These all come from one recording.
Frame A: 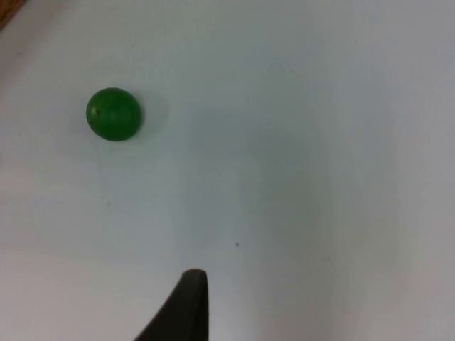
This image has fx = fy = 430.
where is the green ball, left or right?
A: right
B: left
B

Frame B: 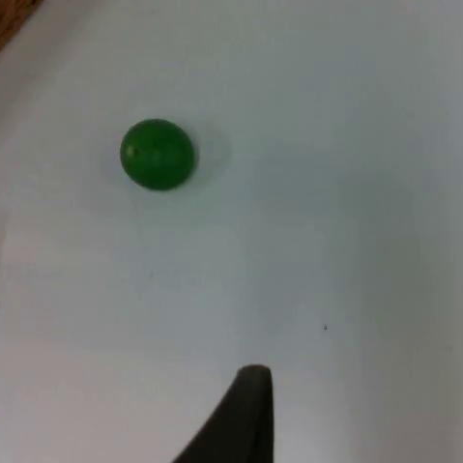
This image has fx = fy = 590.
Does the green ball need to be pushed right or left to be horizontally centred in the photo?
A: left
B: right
B

